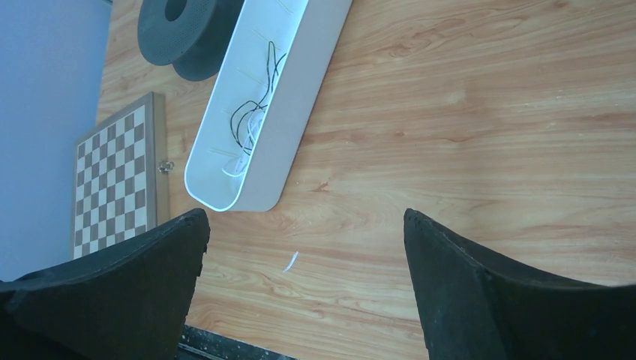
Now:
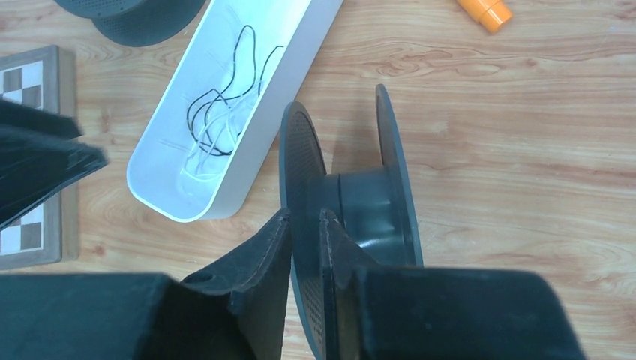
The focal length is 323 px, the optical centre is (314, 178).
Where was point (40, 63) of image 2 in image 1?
[143, 106]
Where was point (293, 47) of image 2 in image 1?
[298, 45]
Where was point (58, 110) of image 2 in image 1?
[153, 139]
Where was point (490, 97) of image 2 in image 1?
[513, 54]
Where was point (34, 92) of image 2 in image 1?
[140, 128]
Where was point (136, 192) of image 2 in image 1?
[190, 191]
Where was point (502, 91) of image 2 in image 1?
[527, 43]
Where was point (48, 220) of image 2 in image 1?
[149, 222]
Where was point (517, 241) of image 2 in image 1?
[560, 210]
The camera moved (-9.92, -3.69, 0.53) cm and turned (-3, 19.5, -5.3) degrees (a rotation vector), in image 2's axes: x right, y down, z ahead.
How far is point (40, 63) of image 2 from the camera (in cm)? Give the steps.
Same point in image 1: (143, 106)
Lens distortion: small
Corrected for the turn = (143, 106) rotated by (3, -19.5, 5.3) degrees = (-30, 36)
Shift in x = -30 - 40 = -70 px
Pixels from centre = -30 - 314 = -344 px
Depth = (focal length · move right - pixels from centre · move ahead) / shift = (323 · (-9.92) - (-344) · 0.53) / (-70) = (-3204.16 - (-182.32)) / (-70) = -3021.84 / (-70) = 43.2 cm
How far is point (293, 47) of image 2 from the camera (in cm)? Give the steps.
Same point in image 1: (298, 45)
Lens distortion: small
Corrected for the turn = (298, 45) rotated by (3, -19.5, 5.3) degrees = (195, 8)
Shift in x = 195 - 293 = -98 px
Pixels from centre = 195 - 314 = -119 px
Depth = (focal length · move right - pixels from centre · move ahead) / shift = (323 · (-9.92) - (-119) · 0.53) / (-98) = (-3204.16 - (-63.07)) / (-98) = -3141.09 / (-98) = 32.1 cm
